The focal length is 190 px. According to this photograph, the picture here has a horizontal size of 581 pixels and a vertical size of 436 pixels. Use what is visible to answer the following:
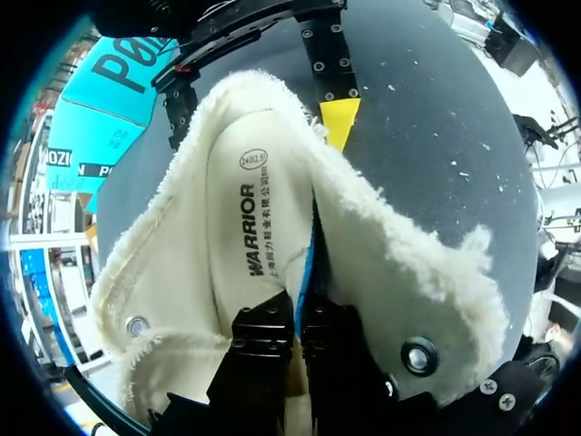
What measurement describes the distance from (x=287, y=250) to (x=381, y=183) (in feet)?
0.212

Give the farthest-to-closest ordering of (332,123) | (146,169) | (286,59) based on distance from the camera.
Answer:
1. (146,169)
2. (286,59)
3. (332,123)

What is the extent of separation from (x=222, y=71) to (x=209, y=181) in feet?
0.398

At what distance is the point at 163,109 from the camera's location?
0.480 ft

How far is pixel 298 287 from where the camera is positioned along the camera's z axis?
0.306ft

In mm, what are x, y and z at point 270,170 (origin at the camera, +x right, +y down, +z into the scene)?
(-13, -27, 95)

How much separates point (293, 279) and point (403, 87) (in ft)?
0.476

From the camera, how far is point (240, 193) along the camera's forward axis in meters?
0.099

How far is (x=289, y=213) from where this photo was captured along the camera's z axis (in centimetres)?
9.5

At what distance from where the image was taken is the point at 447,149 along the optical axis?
0.089m

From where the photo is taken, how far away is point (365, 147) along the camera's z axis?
0.102m

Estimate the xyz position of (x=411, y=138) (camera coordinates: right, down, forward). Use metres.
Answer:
(0.072, -0.052, 0.095)

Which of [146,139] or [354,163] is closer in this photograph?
[354,163]

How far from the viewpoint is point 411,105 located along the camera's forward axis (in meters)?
0.093

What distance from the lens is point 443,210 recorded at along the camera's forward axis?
0.092m

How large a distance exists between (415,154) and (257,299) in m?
0.127

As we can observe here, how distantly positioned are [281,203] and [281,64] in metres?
0.118

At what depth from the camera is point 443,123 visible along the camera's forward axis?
0.088 meters

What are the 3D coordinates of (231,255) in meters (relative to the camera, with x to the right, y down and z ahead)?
(-0.035, 0.018, 0.101)

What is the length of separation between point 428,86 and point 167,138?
0.229m

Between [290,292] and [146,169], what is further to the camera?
[146,169]

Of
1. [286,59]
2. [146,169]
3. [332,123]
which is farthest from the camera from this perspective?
[146,169]

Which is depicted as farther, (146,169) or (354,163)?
(146,169)
